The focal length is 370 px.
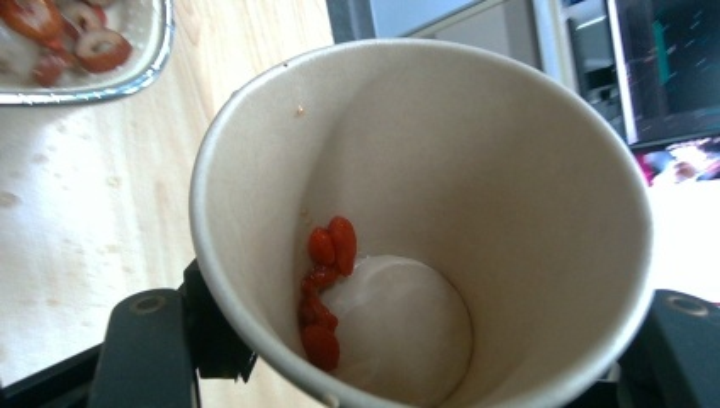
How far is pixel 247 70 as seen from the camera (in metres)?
0.335

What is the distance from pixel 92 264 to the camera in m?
0.223

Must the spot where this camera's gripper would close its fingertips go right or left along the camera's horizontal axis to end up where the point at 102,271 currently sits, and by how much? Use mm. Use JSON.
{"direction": "left", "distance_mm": 168}

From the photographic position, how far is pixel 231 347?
0.074 m

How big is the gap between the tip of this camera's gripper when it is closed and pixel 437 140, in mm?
31

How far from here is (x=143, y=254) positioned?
24.7 cm

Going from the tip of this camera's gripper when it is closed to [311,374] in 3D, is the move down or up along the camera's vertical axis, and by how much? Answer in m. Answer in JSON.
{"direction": "down", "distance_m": 0.016}

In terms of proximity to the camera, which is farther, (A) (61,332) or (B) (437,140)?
(A) (61,332)

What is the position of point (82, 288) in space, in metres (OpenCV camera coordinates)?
(-0.164, 0.050, 0.217)

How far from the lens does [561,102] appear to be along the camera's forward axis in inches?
3.37

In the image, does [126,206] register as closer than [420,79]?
No

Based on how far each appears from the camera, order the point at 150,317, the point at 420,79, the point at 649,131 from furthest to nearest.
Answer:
the point at 649,131 → the point at 420,79 → the point at 150,317

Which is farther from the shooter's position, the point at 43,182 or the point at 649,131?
the point at 649,131

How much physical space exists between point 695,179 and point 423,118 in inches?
75.75

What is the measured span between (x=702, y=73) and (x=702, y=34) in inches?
5.63

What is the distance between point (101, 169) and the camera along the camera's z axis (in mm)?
232

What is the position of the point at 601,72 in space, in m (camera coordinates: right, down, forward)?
(1.096, -0.593, 1.652)

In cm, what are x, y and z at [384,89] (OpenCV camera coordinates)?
(0.7, -3.2, 10.4)

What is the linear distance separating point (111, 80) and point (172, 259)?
0.161 meters

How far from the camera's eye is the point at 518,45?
1306mm

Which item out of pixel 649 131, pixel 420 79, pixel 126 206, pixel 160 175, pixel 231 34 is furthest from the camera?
pixel 649 131

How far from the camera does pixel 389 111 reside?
0.362ft

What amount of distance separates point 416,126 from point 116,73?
110 mm

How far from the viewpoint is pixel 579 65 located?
1653 millimetres

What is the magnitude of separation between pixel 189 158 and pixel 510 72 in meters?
0.252

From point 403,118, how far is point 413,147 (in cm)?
1.2

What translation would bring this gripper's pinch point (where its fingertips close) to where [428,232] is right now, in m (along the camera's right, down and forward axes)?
(0.019, 0.005, 0.036)
